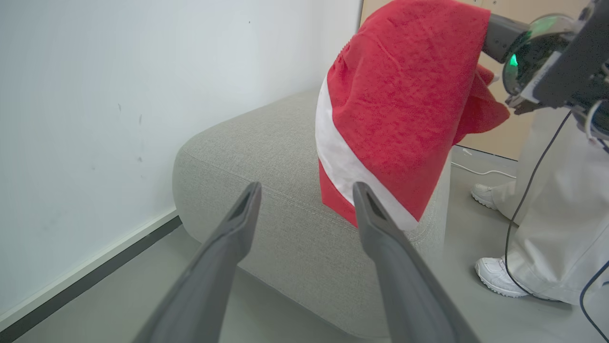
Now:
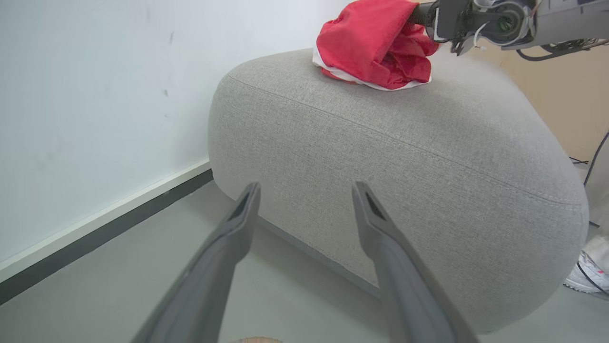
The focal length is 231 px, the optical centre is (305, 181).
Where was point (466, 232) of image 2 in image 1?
[338, 262]
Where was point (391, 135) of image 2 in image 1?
[285, 195]
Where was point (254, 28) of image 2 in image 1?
[210, 96]
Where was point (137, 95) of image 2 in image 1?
[114, 167]
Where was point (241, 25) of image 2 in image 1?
[197, 97]
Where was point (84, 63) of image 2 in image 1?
[72, 154]
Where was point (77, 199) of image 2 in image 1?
[73, 251]
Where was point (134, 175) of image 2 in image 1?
[117, 226]
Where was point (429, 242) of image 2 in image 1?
[318, 270]
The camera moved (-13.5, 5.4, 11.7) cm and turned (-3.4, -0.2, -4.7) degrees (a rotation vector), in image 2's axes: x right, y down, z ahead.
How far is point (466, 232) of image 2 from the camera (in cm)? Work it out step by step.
In image 1: (338, 262)
Lens distortion: small
With the camera's turn undone = (338, 262) rotated by (3.4, 0.2, 4.7) degrees = (332, 249)
Parallax in x = 332 - 466 = -134 px
Pixels from centre = 332 - 305 = 27 px
Depth = (focal length * move right - pixels from centre * move ahead) / parallax = (231 * (-13.5) - 27 * 11.7) / (-134) = (-3118.5 - 315.9) / (-134) = -3434.4 / (-134) = 25.6 cm
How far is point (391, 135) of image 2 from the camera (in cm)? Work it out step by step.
In image 1: (285, 195)
Lens distortion: small
With the camera's turn undone = (285, 195) rotated by (3.4, 0.2, 4.7) degrees = (285, 180)
Parallax in x = 285 - 391 = -106 px
Pixels from centre = 285 - 305 = -20 px
Depth = (focal length * move right - pixels from centre * move ahead) / parallax = (231 * (-13.5) - (-20) * 11.7) / (-106) = (-3118.5 - (-234)) / (-106) = -2884.5 / (-106) = 27.2 cm
